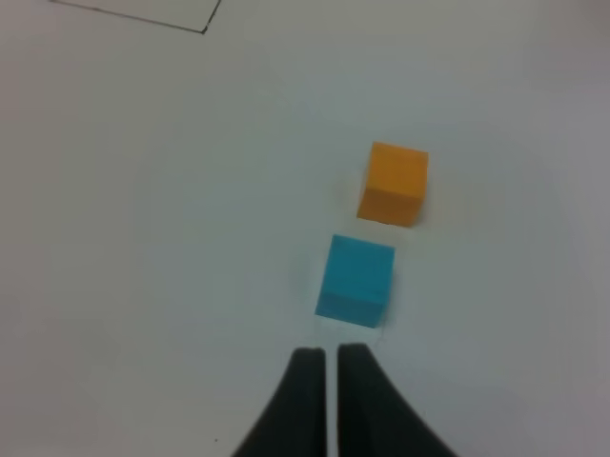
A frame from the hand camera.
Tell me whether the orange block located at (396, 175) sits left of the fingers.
no
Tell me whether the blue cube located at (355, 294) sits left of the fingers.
no
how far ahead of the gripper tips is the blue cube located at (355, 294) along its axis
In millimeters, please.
Still 204 millimeters.
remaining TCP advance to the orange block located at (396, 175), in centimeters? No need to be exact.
The orange block located at (396, 175): 27 centimeters.
